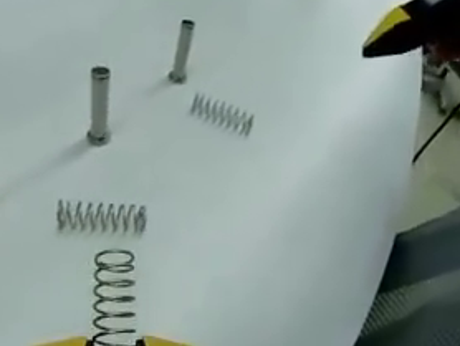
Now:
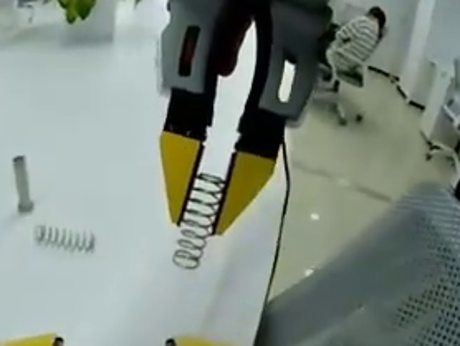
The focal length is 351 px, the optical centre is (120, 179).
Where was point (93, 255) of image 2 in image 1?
[251, 135]
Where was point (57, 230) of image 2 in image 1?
[214, 103]
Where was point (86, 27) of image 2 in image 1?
out of view
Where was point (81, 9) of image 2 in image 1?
out of view
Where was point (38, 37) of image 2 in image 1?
out of view
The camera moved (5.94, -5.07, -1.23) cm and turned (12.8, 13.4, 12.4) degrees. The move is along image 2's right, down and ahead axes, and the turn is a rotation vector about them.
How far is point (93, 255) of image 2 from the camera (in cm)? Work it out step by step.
In image 1: (251, 135)
Lens distortion: too large to triangulate
Depth ≈ 29.5 cm
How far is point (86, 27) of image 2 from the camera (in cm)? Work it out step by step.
In image 1: out of view, so can't triangulate
Depth ≈ 82.6 cm
